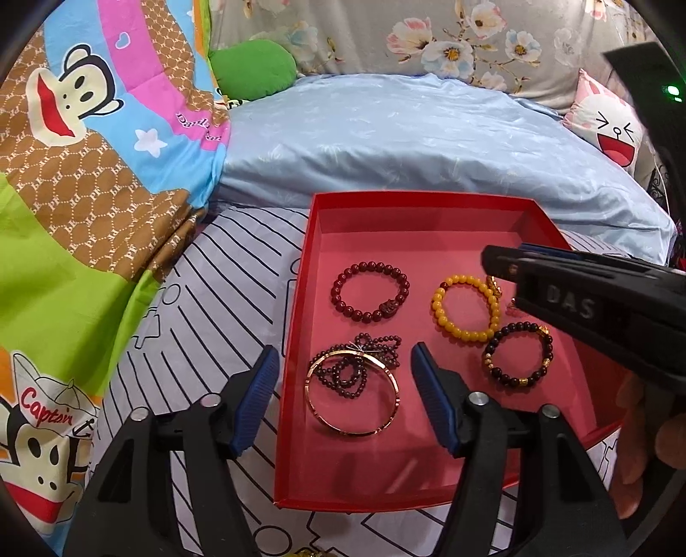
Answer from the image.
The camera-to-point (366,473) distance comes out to 13 cm.
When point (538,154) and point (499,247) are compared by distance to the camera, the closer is point (499,247).
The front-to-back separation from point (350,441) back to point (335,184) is 22 cm.
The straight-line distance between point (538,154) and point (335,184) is 41 cm.
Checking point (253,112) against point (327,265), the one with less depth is point (327,265).
